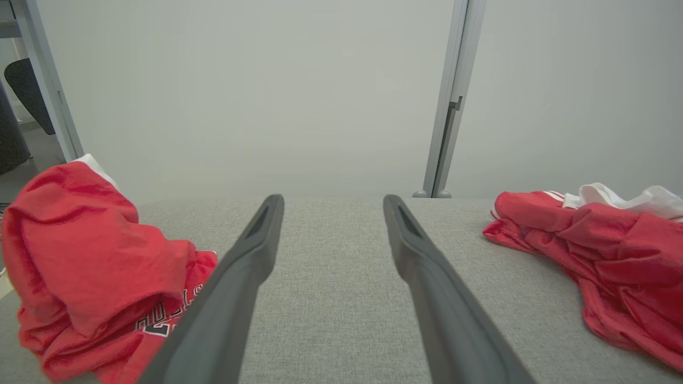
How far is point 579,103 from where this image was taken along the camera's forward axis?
64.1cm

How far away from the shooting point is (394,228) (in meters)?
0.089

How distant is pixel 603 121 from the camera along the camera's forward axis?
66.0 centimetres

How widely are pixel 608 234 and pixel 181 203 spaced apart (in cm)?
53.9

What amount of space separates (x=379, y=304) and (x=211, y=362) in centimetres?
20.8

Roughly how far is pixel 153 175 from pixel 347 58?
2.002ft

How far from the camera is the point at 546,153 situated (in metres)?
0.697

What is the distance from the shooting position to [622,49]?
1.923 feet

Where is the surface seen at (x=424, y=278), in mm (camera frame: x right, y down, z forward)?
(22, 25, 70)

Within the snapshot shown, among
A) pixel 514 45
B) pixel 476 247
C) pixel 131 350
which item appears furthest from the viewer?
pixel 514 45

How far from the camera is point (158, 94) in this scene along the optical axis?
2.066ft

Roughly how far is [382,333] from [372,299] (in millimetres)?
33

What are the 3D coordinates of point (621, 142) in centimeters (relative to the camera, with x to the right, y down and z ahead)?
(76.7, -11.6, 68.1)

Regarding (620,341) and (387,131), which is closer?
(620,341)

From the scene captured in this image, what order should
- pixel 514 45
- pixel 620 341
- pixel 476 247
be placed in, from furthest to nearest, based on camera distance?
1. pixel 514 45
2. pixel 476 247
3. pixel 620 341

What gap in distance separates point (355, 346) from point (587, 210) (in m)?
0.242

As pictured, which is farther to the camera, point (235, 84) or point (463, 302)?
point (235, 84)

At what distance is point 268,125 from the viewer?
665mm

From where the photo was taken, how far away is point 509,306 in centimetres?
23.5

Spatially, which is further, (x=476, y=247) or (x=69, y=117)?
(x=69, y=117)

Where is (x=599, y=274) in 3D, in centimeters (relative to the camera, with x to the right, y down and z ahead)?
(24.2, 8.5, 23.5)

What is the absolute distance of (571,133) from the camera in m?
0.673

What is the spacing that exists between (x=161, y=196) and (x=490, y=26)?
949 millimetres
